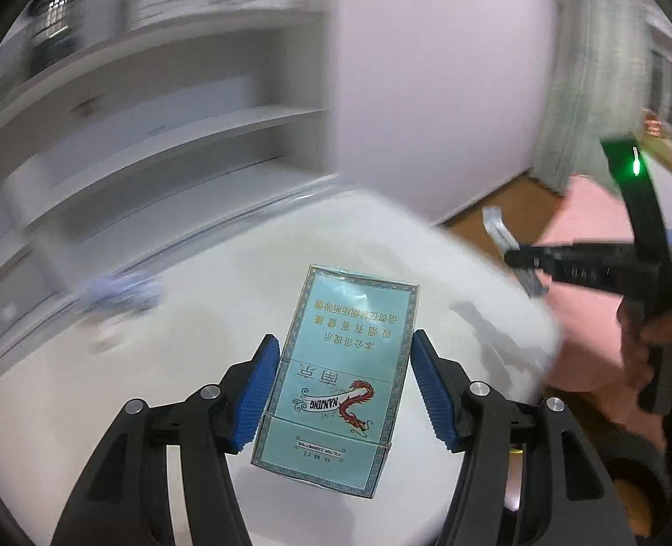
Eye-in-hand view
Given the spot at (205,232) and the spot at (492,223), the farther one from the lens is the spot at (205,232).
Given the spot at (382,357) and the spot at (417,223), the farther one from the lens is the spot at (417,223).
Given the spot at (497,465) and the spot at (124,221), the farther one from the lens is the spot at (124,221).
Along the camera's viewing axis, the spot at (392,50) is 22 in out.
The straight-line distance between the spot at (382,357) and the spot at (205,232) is 13 in.
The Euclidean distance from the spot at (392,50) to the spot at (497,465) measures 34 in.
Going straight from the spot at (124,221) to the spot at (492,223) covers 21 in.
